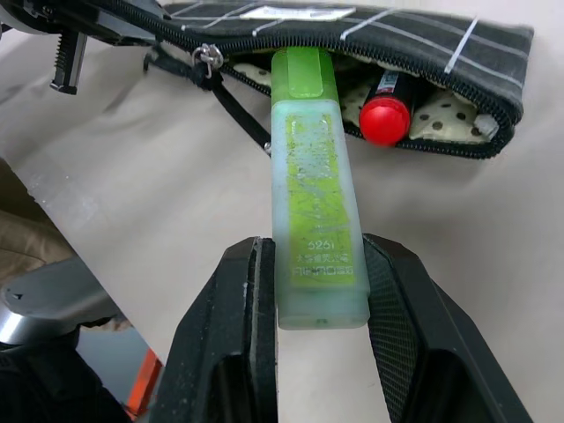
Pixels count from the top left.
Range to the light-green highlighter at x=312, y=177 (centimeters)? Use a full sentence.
Seen from the camera, the light-green highlighter at x=312, y=177 lies at a depth of 10.2 centimeters.
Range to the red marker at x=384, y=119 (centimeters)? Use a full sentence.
Seen from the camera, the red marker at x=384, y=119 lies at a depth of 12.6 centimeters.
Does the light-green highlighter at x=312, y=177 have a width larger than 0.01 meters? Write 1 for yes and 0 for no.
1
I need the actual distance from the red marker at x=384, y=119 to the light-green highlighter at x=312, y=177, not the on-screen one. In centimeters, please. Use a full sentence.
A straight line from the red marker at x=384, y=119 to the light-green highlighter at x=312, y=177 would be 4.4 centimeters long.
